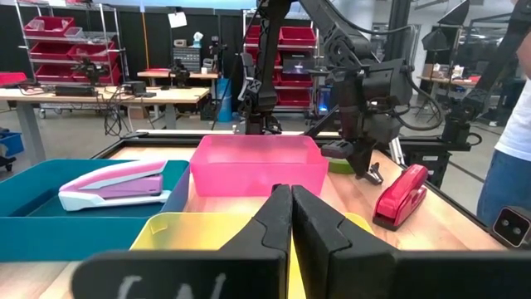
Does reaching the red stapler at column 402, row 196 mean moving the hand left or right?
right

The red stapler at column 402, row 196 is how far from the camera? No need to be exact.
~42 centimeters

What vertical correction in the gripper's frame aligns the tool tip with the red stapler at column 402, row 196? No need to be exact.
down by 15 centimeters

